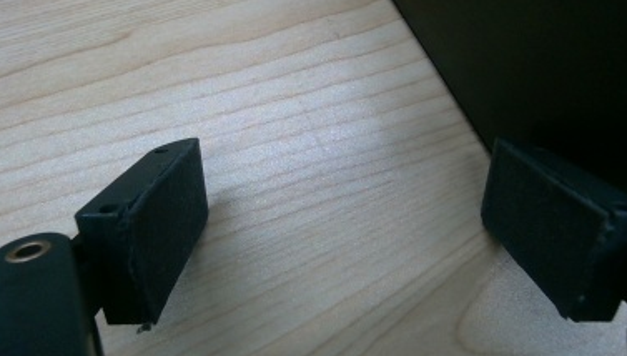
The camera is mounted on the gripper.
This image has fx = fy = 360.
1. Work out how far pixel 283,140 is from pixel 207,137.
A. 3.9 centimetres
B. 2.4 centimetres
B
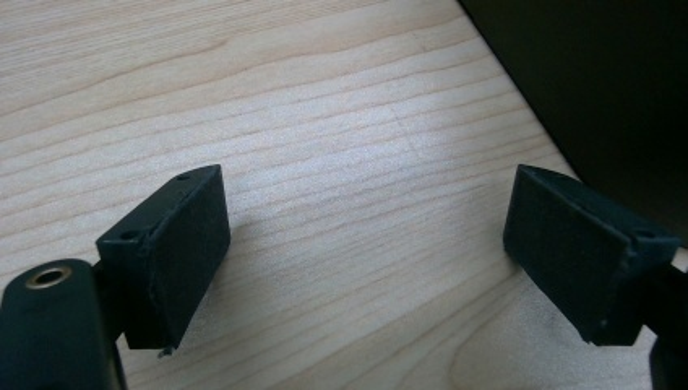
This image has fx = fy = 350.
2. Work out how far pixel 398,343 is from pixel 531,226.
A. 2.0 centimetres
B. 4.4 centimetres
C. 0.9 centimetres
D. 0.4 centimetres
B
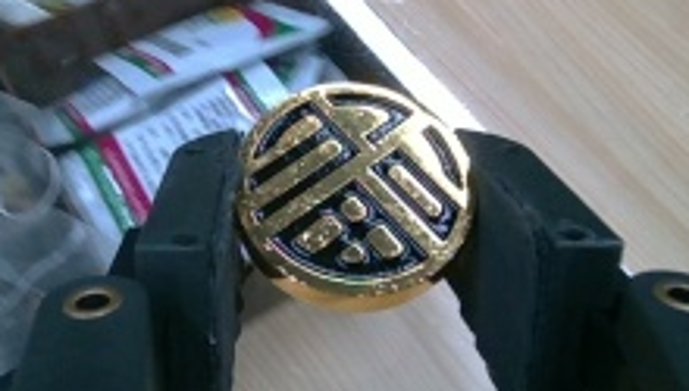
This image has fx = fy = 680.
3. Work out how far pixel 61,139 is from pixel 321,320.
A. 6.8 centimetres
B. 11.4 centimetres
B
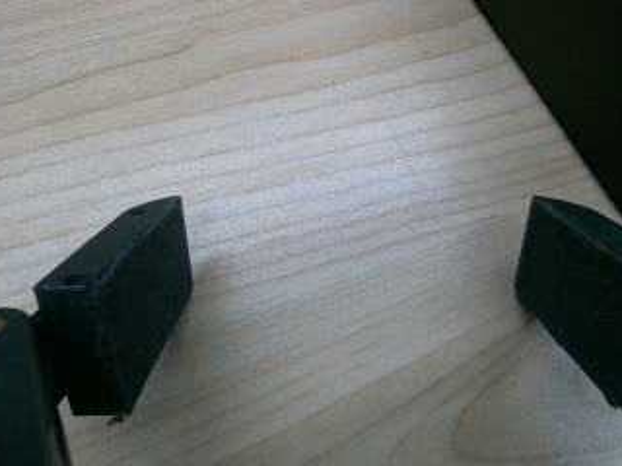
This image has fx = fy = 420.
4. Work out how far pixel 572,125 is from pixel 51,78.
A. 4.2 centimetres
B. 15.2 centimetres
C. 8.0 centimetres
B
